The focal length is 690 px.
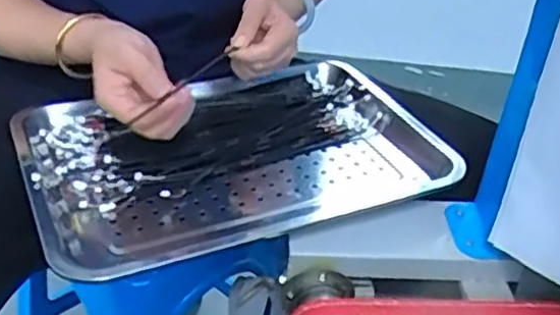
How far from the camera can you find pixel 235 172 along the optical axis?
694 millimetres

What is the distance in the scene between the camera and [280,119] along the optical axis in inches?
29.42

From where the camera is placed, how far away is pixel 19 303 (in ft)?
3.468

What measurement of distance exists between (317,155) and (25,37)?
33.0 cm

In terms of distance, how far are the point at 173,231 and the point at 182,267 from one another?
10.04 inches

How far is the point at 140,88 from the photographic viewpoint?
605mm

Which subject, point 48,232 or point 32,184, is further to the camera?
point 32,184

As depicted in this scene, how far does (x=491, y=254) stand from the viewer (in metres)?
0.608

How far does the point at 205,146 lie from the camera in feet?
2.306

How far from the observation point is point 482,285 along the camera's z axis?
2.018ft

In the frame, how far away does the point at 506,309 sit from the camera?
57.5 centimetres

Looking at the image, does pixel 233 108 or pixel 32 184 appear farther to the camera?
pixel 233 108

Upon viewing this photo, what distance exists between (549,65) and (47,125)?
0.497 m

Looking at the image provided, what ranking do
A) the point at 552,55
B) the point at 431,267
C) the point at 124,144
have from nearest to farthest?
the point at 552,55, the point at 431,267, the point at 124,144

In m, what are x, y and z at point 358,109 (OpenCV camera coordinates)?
(0.089, -0.054, 0.778)

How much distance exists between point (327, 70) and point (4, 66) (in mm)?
383

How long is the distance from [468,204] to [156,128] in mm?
304

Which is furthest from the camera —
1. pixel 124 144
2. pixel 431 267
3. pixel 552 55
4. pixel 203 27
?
pixel 203 27

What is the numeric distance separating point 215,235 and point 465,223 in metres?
0.233

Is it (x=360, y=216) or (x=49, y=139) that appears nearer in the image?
(x=360, y=216)

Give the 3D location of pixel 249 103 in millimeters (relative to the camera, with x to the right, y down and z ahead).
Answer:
(-33, -60, 771)

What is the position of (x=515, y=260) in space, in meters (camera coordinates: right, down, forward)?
(0.209, 0.091, 0.602)

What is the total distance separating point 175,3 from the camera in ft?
2.525
